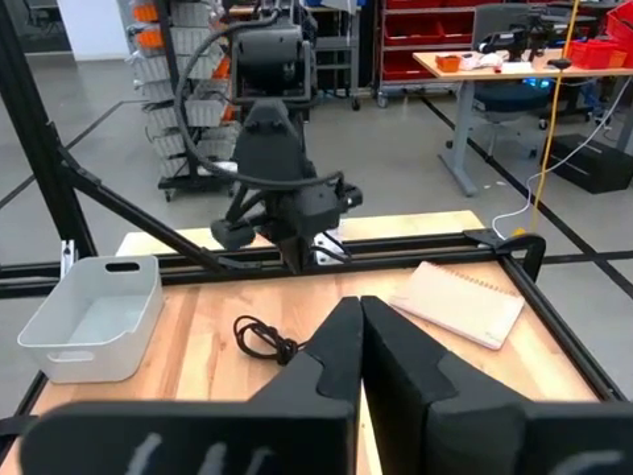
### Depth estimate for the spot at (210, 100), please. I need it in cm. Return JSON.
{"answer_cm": 265}

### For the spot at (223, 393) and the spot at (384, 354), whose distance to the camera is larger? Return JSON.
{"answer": "spot at (223, 393)"}

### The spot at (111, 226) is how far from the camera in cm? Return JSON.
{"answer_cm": 232}

